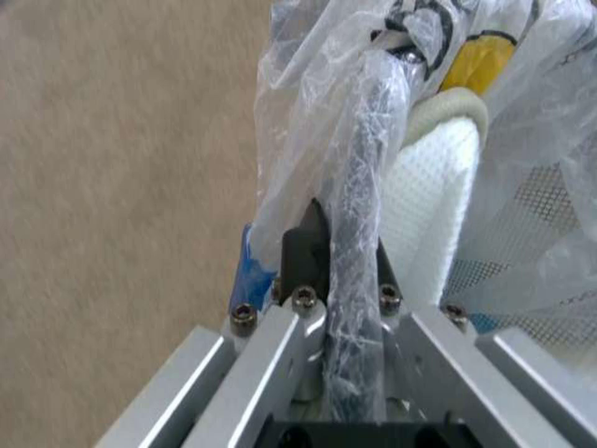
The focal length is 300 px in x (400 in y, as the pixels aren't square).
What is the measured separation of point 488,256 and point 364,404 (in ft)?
0.580

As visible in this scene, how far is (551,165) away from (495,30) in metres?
0.093

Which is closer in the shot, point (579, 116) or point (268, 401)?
point (268, 401)

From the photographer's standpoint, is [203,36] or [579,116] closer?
[579,116]

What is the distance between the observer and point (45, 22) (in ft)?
1.431

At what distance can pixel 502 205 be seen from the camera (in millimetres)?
201

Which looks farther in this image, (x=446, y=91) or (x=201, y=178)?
(x=201, y=178)

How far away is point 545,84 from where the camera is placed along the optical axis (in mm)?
155

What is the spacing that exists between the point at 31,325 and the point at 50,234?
8.1 cm

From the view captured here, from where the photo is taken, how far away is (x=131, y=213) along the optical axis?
393 mm

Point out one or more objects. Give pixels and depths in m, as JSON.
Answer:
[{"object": "bin", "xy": [364, 187], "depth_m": 0.090}, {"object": "slipper", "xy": [430, 205], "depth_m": 0.134}]

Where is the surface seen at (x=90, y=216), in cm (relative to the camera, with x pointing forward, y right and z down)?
(38.0, -26.2, -0.9)

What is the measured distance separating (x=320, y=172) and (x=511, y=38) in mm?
93

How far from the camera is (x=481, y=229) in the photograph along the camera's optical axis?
214 mm

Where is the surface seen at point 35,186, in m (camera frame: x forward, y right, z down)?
(0.374, -0.327, -0.037)

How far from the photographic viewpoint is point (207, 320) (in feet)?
1.246

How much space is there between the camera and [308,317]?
91 millimetres

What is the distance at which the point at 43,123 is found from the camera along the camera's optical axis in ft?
1.302
